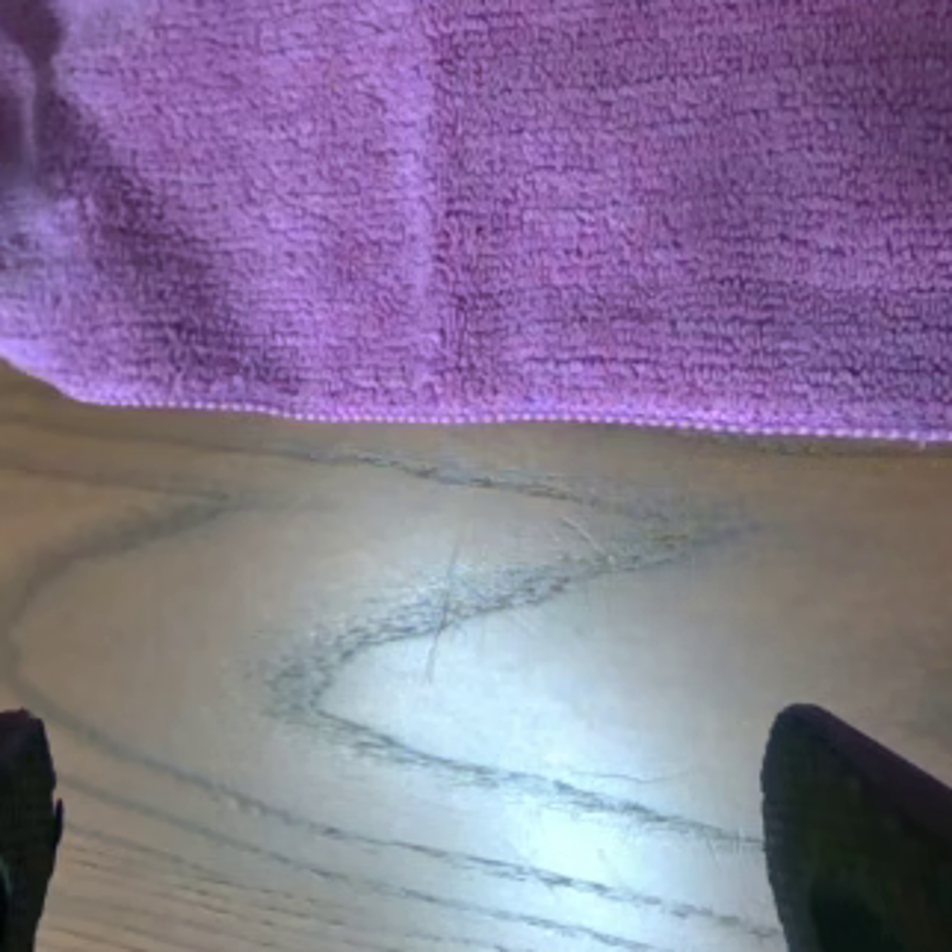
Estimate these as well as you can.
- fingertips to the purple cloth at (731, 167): 12.7 cm
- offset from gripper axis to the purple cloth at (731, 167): 5.9 cm right, then 4.3 cm up
